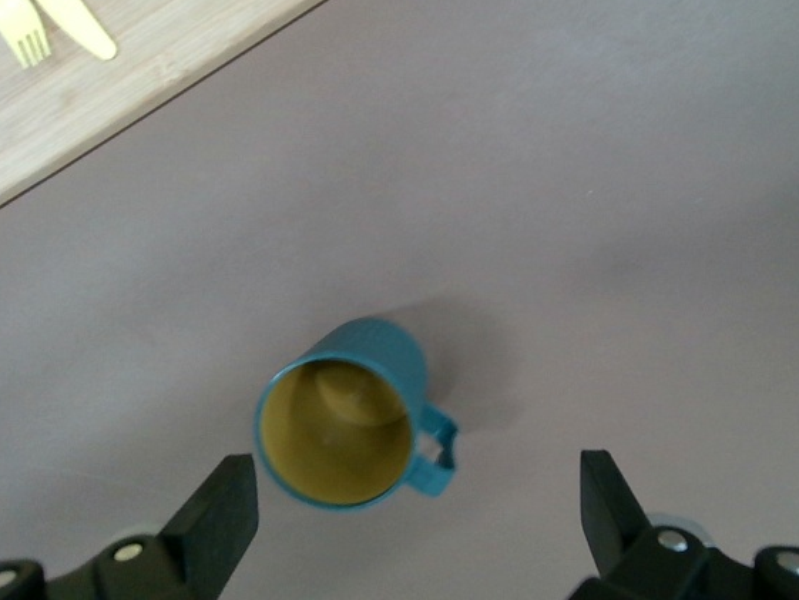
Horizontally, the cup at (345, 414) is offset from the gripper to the left.
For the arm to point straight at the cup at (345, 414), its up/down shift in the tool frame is 0.065 m down.
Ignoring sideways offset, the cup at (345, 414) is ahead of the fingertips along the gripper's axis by 0.194 m.
